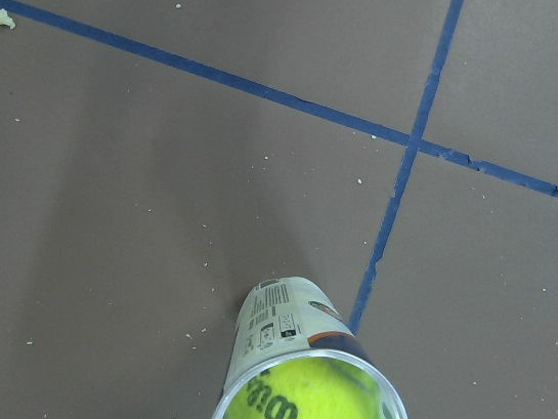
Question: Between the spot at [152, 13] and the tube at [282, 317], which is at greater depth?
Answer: It's the spot at [152, 13].

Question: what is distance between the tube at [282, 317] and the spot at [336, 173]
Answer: It's about 167 millimetres.

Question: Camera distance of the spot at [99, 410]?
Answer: 385 millimetres, roughly.

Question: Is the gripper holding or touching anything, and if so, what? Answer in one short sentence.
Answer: No gripper fingers are visible, so the photo doesn't show whether it is holding or touching anything.

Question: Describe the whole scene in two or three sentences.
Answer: A printed, mostly white cylindrical container with a bright yellow-green end facing the camera sits at the bottom of the view. Behind it is a plain grey-brown surface scattered with small pale specks. Two blue lines cross on the surface towards the upper right.

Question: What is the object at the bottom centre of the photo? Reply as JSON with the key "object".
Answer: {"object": "round container"}

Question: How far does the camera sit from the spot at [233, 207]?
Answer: About 385 millimetres from the camera.

